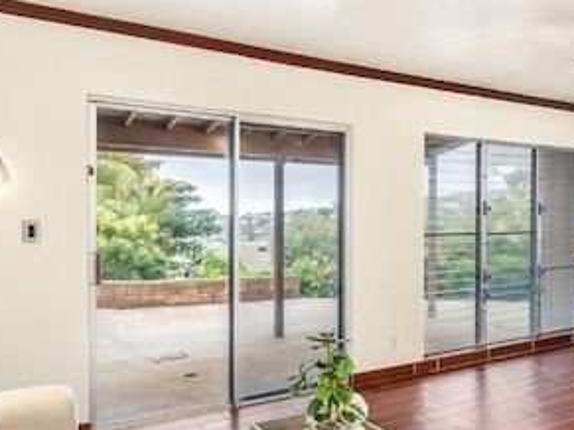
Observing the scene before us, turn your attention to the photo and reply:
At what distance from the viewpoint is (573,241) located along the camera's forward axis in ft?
19.4

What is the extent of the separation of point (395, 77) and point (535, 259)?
93.2 inches

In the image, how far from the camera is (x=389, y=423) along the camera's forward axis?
373 cm

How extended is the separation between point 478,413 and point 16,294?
2865mm

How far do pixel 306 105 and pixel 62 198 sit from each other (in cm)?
174

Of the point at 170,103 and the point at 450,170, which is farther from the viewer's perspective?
the point at 450,170

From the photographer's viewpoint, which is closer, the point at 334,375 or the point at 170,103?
the point at 334,375

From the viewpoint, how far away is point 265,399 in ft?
14.0

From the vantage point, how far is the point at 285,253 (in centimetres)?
440

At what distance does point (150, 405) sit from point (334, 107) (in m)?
2.42

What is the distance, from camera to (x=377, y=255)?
4.64m

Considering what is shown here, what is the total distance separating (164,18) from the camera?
3641 millimetres

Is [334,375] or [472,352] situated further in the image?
[472,352]

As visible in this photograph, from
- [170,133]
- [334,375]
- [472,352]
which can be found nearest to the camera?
[334,375]

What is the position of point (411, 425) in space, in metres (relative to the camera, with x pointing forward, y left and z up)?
(3.67, -0.79, -1.32)

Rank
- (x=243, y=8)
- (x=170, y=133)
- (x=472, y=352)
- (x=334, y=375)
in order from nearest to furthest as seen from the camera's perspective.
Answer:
(x=334, y=375) < (x=243, y=8) < (x=170, y=133) < (x=472, y=352)

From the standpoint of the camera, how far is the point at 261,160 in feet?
14.1

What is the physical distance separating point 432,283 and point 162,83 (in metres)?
2.73

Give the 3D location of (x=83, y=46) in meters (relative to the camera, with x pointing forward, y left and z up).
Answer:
(3.66, 1.14, 0.96)

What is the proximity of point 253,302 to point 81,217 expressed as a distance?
129 cm

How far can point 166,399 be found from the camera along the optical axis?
4.19 m

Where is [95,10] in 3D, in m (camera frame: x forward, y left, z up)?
(3.56, 1.04, 1.14)

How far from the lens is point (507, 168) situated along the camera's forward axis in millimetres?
5512
